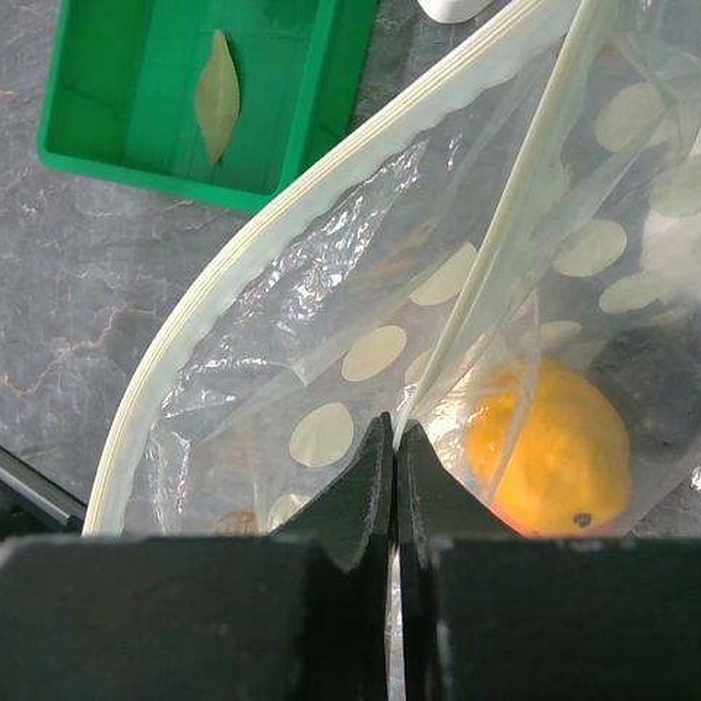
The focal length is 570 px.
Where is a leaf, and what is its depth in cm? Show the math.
Pixel: (218, 88)
Endpoints: (217, 29), (217, 159)
Size in pixels = 159 − 29 = 130 px
Real size ≈ 9.8 cm
Distance from the camera = focal length × real size ÷ size in pixels = 570 × 9.8 ÷ 130 = 43.0 cm
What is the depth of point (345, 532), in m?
0.078
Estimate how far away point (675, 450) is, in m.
0.300
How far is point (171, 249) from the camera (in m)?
0.455
